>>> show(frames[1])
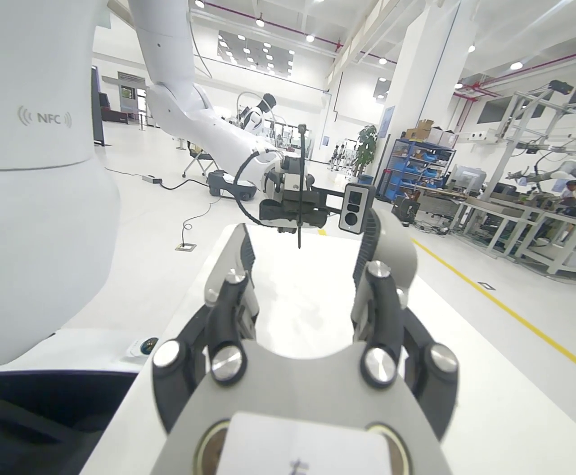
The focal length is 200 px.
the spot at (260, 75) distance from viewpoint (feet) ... 19.8
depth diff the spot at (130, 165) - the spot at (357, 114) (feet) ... -10.3
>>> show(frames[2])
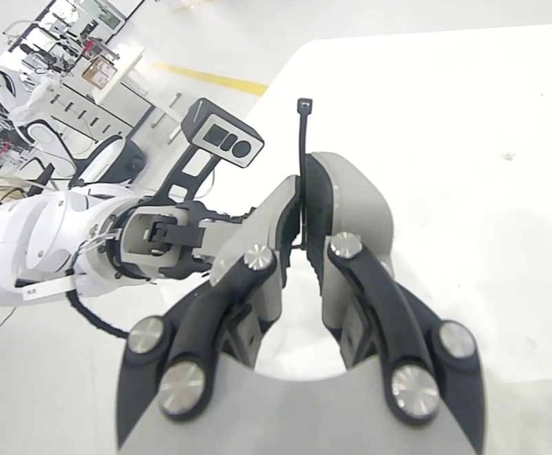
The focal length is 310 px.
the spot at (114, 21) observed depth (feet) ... 16.4
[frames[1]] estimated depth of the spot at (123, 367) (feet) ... 1.7
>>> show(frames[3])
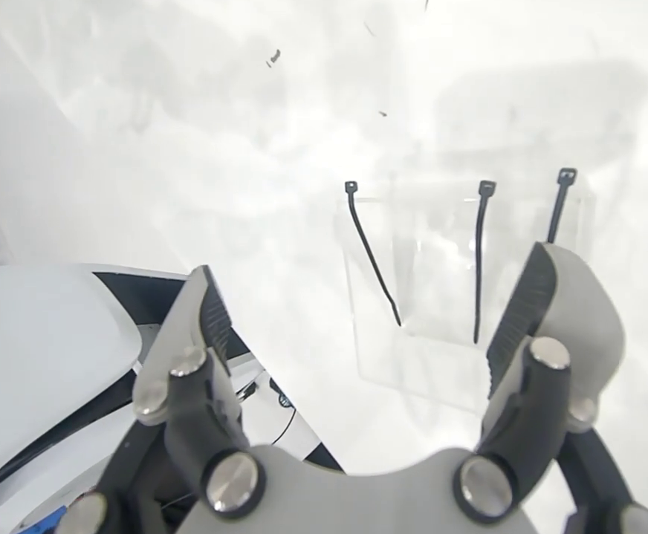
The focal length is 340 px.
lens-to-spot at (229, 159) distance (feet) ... 0.8
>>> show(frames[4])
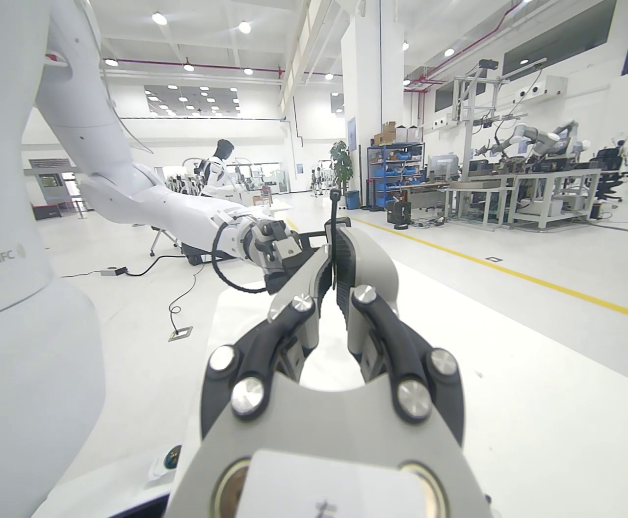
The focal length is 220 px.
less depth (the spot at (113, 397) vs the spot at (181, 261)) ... spot at (113, 397)
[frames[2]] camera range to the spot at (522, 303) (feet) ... 0.8
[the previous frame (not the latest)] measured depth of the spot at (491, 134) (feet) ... 0.4
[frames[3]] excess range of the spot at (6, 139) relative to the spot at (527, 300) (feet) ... 8.2
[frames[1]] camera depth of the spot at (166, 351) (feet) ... 0.2
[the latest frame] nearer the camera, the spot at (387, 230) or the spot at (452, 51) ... spot at (387, 230)
